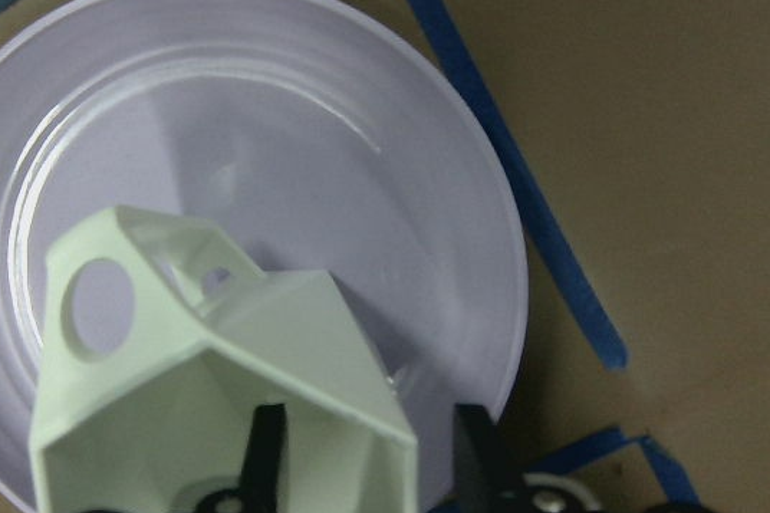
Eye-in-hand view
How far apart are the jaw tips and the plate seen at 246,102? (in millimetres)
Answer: 116
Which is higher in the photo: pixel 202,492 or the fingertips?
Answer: the fingertips
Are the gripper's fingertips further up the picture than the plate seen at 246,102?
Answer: no
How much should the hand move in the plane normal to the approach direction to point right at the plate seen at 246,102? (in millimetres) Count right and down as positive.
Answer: -39, -82
